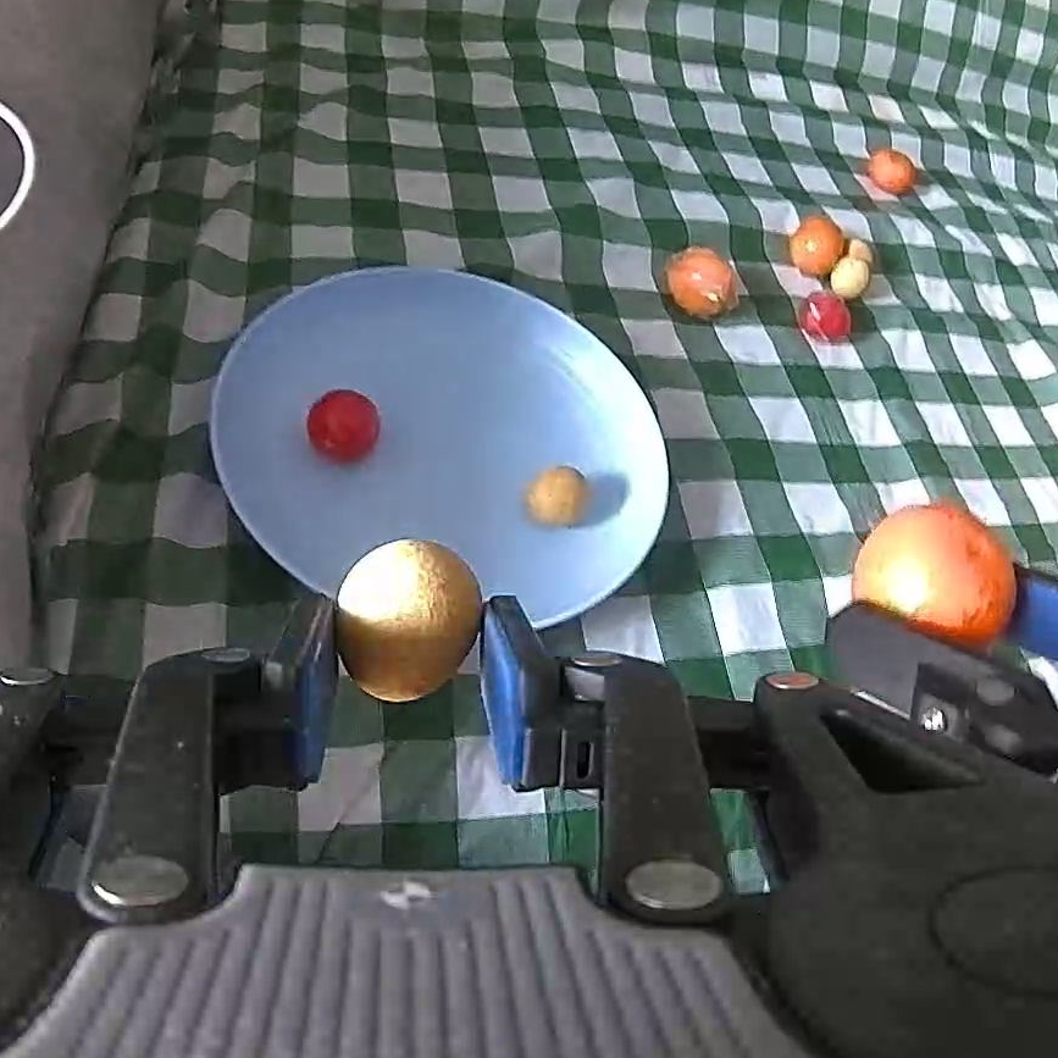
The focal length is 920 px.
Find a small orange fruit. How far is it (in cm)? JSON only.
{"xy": [818, 243], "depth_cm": 53.4}
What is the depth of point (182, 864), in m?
0.062
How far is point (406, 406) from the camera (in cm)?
41.6
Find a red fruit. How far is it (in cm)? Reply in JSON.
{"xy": [824, 316], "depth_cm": 49.6}
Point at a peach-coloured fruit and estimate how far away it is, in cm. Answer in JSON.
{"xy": [702, 282], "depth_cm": 49.3}
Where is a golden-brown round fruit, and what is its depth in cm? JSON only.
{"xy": [409, 621], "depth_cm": 12.8}
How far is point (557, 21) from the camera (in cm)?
68.0
